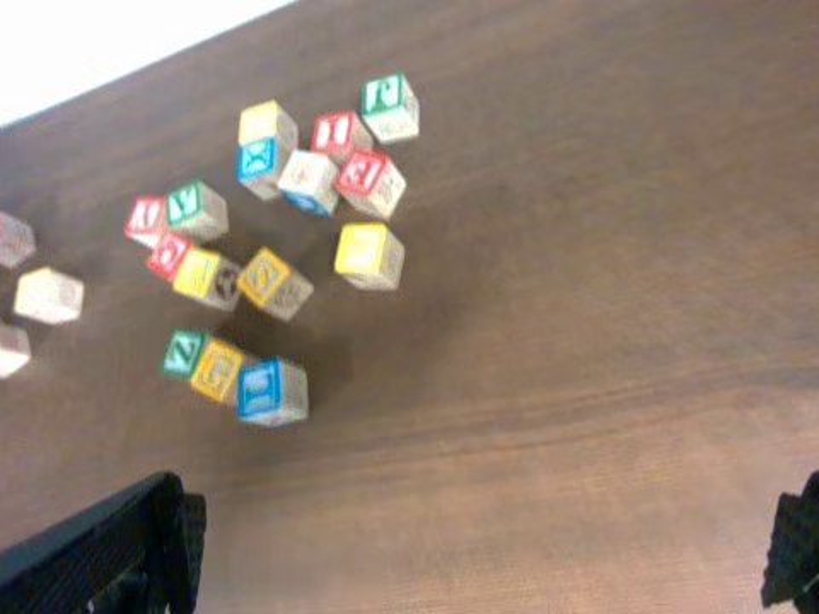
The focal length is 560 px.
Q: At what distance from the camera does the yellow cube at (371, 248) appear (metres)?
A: It's 0.34 metres away.
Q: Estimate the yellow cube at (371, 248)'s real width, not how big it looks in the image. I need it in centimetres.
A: About 4 centimetres across.
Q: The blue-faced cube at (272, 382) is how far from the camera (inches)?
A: Looks like 13 inches.
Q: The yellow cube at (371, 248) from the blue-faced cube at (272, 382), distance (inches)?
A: Approximately 4 inches.
